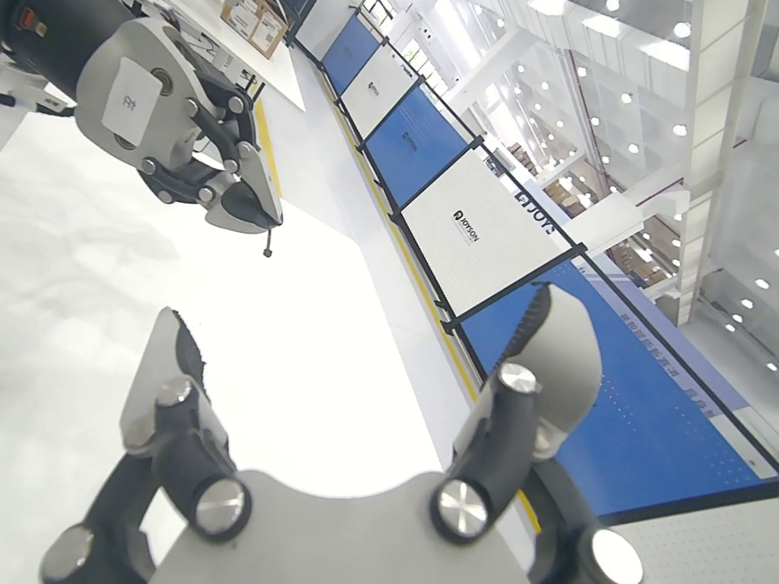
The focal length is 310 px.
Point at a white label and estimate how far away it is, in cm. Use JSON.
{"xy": [127, 109], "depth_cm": 16.3}
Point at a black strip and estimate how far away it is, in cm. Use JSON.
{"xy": [512, 287], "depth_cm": 192.3}
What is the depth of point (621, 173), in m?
4.362
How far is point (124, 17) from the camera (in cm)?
15.5
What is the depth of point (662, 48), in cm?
273.6
